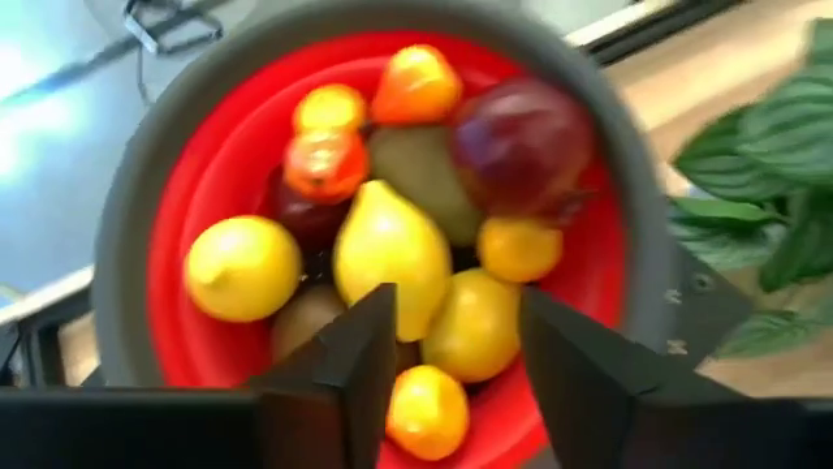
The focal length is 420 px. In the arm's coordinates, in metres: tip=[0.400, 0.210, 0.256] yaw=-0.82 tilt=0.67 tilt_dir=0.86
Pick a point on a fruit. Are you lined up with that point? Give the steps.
Fruit: pixel (388, 248)
Spot straight below the gripper: (459, 333)
Offset right in the picture ≈ -0.024 m
Offset up in the picture ≈ 0.028 m
Picture right, in the arm's axes = (cos(yaw), sin(yaw)) = (cos(-0.82), sin(-0.82)) = (0.682, -0.731)
Picture up, in the arm's axes = (-sin(yaw), cos(yaw)) = (0.731, 0.682)
Move = offset right × picture right + offset up × picture up = -0.024 × (0.682, -0.731) + 0.028 × (0.731, 0.682) = (0.004, 0.037) m
New position = tip + move = (0.400, 0.210) + (0.004, 0.037) = (0.404, 0.247) m
Length of the move = √(0.004² + 0.037²) = 0.037 m
Lined up (within 0.02 m)? 0.037 ≥ 0.02, so no
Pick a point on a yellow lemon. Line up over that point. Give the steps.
Yellow lemon: pixel (244, 266)
Spot straight below the gripper: (459, 333)
Offset right in the picture ≈ -0.079 m
Offset up in the picture ≈ 0.023 m
Picture right, in the arm's axes = (cos(yaw), sin(yaw)) = (cos(-0.82), sin(-0.82)) = (0.682, -0.731)
Picture up, in the arm's axes = (-sin(yaw), cos(yaw)) = (0.731, 0.682)
Move = offset right × picture right + offset up × picture up = -0.079 × (0.682, -0.731) + 0.023 × (0.731, 0.682) = (-0.037, 0.073) m
New position = tip + move = (0.400, 0.210) + (-0.037, 0.073) = (0.363, 0.283) m
Length of the move = √((-0.037)² + 0.073²) = 0.082 m
Already lined up (within 0.02 m)? 0.082 ≥ 0.02, so no
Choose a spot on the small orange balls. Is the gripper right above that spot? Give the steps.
Small orange balls: pixel (428, 411)
Spot straight below the gripper: (459, 333)
Offset right in the picture ≈ -0.011 m
Offset up in the picture ≈ -0.028 m
Picture right, in the arm's axes = (cos(yaw), sin(yaw)) = (cos(-0.82), sin(-0.82)) = (0.682, -0.731)
Picture up, in the arm's axes = (-sin(yaw), cos(yaw)) = (0.731, 0.682)
Move = offset right × picture right + offset up × picture up = -0.011 × (0.682, -0.731) + (-0.028) × (0.731, 0.682) = (-0.028, -0.011) m
New position = tip + move = (0.400, 0.210) + (-0.028, -0.011) = (0.372, 0.199) m
Length of the move = √((-0.028)² + (-0.011)²) = 0.030 m
Lined up (within 0.02 m)? 0.030 ≥ 0.02, so no
